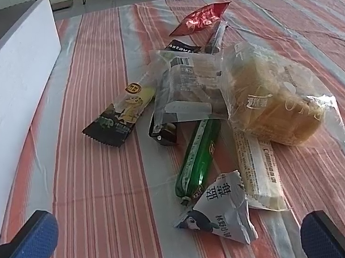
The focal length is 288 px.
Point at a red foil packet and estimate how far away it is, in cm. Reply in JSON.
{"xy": [201, 17], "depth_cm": 46.6}
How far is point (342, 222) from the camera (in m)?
0.198
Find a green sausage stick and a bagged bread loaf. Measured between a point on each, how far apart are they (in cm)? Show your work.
Green sausage stick: at (197, 157), depth ≈ 24.5 cm
Bagged bread loaf: at (274, 100), depth ≈ 22.6 cm
Offset across the image ≈ 7.8 cm
Depth offset = 24.5 - 22.6 = 1.9 cm
Total distance = √(offset across the image² + depth offset²) = √(7.8² + 1.9²) = 8.0 cm
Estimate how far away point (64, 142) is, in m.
0.289
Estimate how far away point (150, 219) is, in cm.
21.9
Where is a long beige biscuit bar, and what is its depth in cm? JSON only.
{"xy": [258, 171], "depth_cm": 22.4}
